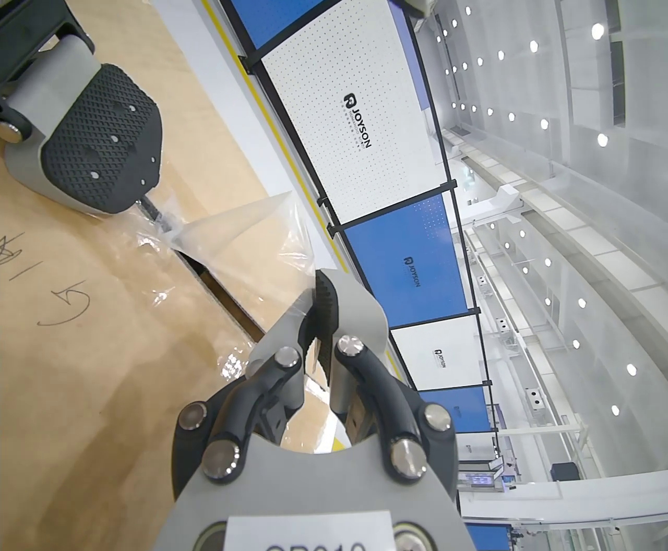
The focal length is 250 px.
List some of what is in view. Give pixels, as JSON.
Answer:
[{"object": "clear tape", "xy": [245, 225]}]

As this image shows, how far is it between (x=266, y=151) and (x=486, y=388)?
4050 millimetres

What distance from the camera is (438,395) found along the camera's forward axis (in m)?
3.798

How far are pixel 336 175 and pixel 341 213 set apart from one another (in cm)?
38.2

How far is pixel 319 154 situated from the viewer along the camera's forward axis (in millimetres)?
2210

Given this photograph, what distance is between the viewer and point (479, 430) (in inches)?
160.96

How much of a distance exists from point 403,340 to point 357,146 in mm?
2459

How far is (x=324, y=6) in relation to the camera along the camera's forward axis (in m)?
1.572

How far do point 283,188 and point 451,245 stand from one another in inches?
66.13

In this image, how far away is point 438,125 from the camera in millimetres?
1873

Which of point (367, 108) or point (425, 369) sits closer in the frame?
point (367, 108)

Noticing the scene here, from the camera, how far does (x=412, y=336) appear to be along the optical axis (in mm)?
3271

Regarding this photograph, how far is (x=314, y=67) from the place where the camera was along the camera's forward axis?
1.817 m

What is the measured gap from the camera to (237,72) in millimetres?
1701

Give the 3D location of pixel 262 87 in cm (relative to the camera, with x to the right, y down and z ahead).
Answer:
(-51.6, -152.5, 197.2)

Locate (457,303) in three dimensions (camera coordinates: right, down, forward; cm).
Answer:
(149.3, 33.3, 282.9)

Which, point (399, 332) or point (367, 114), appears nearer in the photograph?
point (367, 114)

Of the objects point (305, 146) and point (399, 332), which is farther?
point (399, 332)
